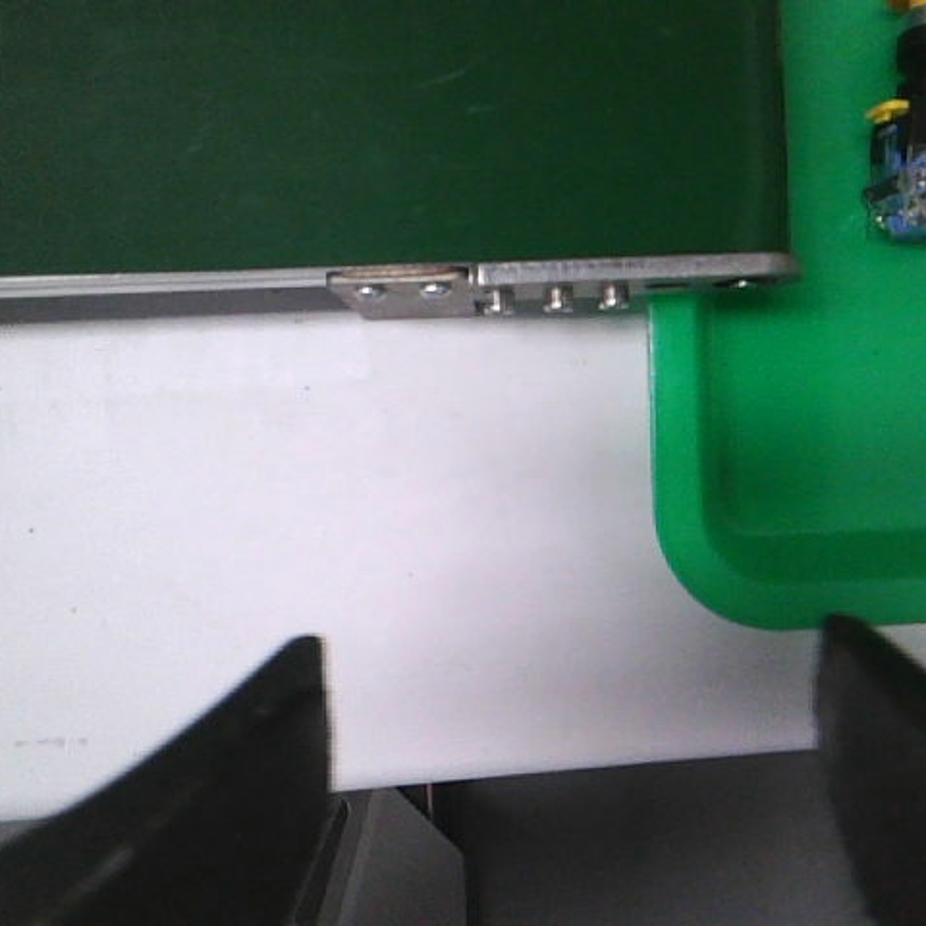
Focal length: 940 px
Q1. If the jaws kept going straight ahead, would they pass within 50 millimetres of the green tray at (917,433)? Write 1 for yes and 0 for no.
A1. 0

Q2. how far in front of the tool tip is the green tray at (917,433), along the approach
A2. roughly 17.8 centimetres

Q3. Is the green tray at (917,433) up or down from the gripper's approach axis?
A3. down

